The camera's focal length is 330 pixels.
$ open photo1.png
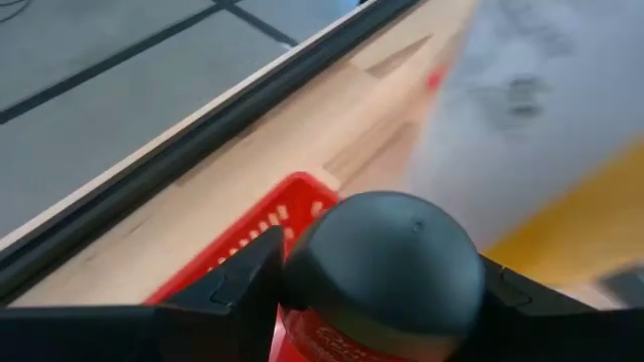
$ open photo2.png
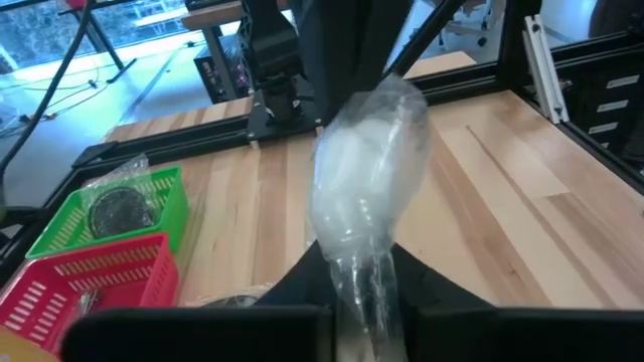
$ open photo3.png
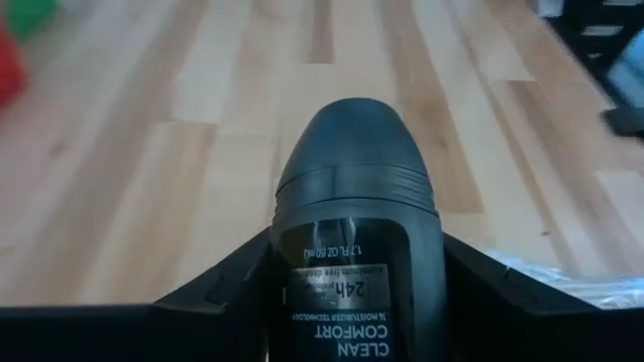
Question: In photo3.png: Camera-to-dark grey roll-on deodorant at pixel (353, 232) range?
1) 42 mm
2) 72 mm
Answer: 2) 72 mm

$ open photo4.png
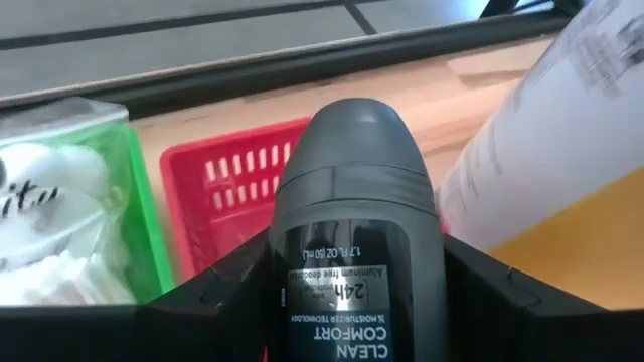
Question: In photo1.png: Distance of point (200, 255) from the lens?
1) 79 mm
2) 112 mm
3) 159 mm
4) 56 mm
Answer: 3) 159 mm

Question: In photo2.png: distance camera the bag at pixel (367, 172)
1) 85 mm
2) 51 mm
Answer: 1) 85 mm

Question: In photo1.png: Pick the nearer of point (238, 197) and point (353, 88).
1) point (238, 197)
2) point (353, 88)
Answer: 1) point (238, 197)

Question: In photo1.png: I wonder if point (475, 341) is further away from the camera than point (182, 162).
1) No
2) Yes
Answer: 1) No

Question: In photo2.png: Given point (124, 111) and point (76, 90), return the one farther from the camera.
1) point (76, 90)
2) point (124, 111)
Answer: 1) point (76, 90)

